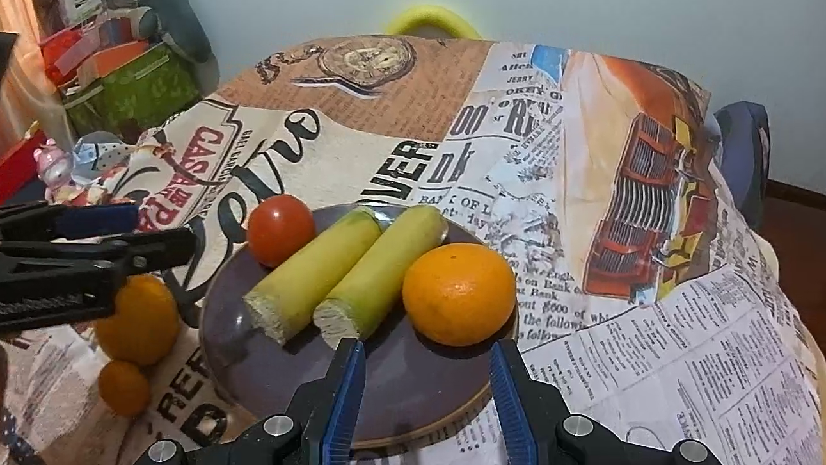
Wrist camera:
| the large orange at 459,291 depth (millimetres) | 197 |
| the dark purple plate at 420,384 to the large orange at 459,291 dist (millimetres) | 54 |
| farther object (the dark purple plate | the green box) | green box |
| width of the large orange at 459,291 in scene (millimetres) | 59 |
